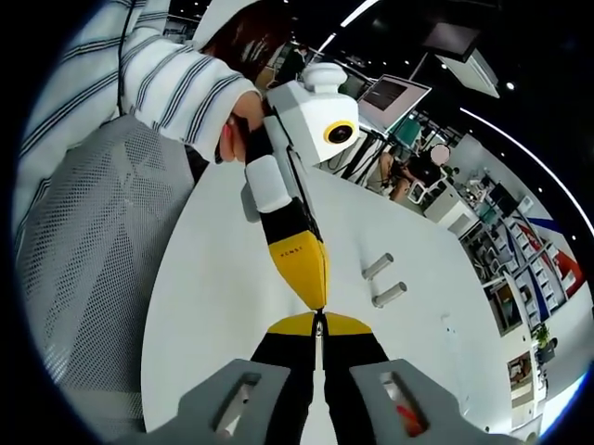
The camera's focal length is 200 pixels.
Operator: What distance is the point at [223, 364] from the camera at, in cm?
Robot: 15.6 cm
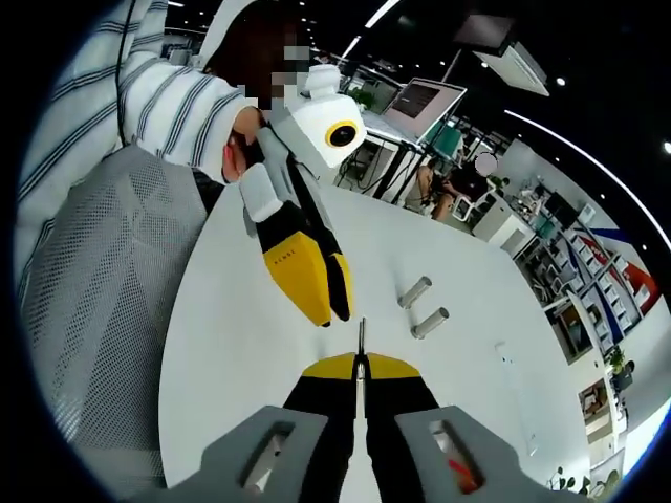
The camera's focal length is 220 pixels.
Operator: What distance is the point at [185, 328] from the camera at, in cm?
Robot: 18.5 cm
